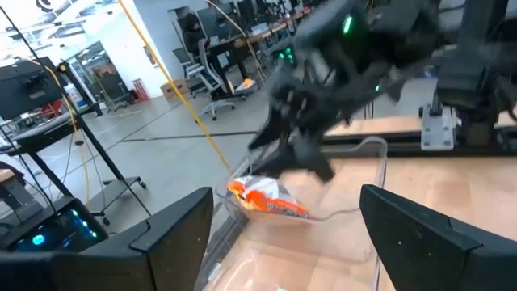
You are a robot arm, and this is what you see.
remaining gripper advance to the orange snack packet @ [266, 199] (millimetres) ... 254
